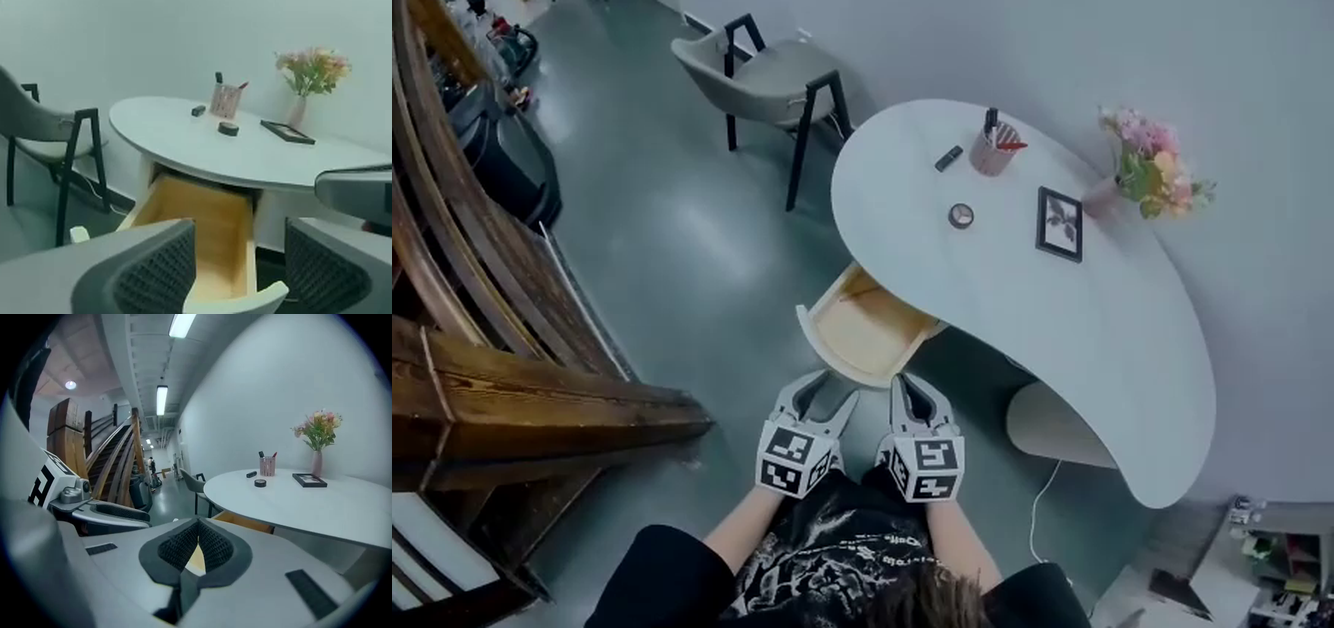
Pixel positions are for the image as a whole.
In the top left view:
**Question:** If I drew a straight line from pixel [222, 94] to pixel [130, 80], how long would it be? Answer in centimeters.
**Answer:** ~61.9 centimeters

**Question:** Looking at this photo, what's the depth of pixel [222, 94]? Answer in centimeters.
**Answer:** ~61.6 centimeters

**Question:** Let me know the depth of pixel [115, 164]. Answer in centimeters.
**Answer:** ~121.8 centimeters

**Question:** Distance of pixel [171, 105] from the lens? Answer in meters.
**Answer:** ~0.647 meters

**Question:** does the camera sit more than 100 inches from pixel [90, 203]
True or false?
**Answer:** False

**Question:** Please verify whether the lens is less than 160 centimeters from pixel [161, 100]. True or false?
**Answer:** True

